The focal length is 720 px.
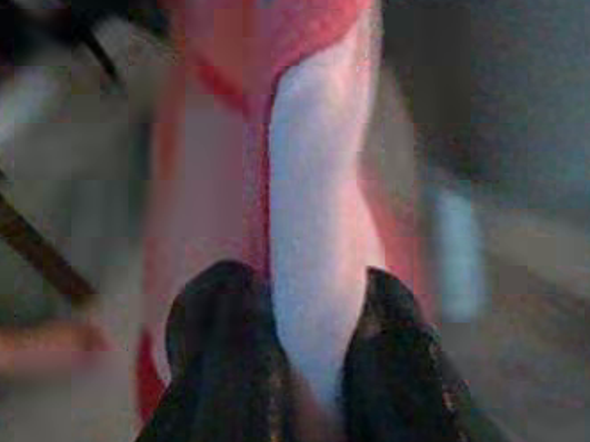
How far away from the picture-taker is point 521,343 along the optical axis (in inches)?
34.69

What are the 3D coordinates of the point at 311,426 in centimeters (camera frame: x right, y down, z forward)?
(0.1, 2.0, 7.0)

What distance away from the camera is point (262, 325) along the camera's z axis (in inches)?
2.88

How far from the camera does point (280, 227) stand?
0.077m

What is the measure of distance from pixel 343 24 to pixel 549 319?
2.867ft

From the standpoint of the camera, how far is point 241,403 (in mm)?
64

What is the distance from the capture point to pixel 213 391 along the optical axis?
0.212 ft

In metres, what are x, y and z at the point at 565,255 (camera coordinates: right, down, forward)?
(0.337, 0.044, 0.926)

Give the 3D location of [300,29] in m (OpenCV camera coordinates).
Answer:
(0.000, -0.021, 0.080)

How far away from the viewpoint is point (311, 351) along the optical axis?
73 mm

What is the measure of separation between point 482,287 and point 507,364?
10.1 cm

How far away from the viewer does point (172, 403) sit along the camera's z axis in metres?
0.065

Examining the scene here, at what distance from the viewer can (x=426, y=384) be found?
6.8 cm

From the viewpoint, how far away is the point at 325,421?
0.070 m
